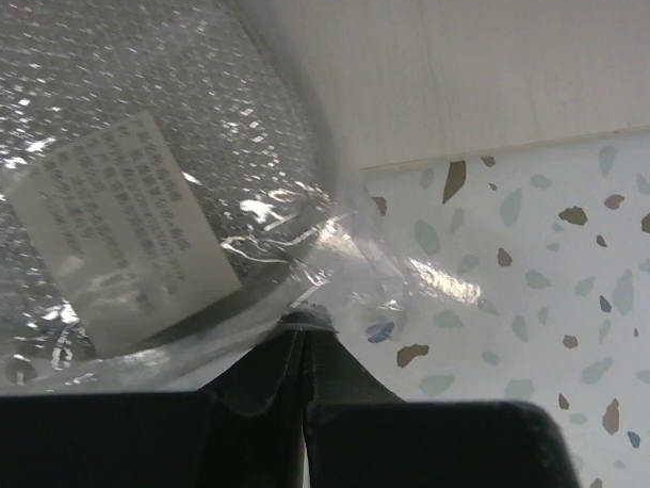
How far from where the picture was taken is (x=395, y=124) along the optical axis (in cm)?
15.1

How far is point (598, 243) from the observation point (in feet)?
0.790

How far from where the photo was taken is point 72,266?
124 millimetres

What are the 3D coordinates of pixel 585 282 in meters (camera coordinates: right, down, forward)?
(0.153, 0.023, 0.239)

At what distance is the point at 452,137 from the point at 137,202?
11.2 cm

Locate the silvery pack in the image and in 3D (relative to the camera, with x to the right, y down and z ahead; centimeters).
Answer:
(123, 145), at (-6.0, -3.0, 12.5)

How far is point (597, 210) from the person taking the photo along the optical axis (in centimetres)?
24.1

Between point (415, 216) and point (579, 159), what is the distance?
10.9 cm

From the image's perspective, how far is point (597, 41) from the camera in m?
0.167

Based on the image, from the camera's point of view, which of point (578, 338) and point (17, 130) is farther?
point (578, 338)

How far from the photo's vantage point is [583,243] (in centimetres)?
23.9

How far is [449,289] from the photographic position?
8.80 inches

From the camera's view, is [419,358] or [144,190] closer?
[144,190]

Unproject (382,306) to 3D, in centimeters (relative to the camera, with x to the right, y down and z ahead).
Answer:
(3.0, 3.2, 21.5)

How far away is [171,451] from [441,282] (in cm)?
20.6

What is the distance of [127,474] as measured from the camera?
0.030 metres

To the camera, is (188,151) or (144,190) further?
(188,151)

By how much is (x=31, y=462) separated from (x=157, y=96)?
13.3cm
